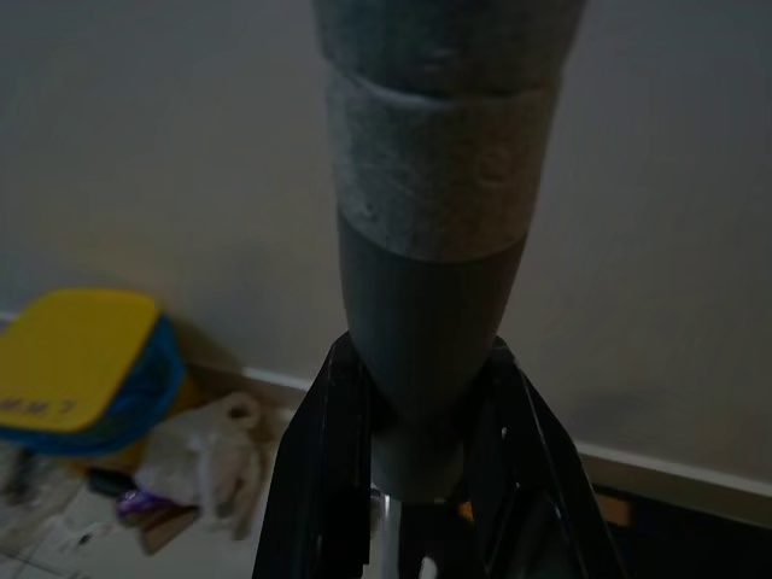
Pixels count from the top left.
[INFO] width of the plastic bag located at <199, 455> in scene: 19 centimeters
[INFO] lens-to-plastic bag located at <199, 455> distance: 76 centimeters
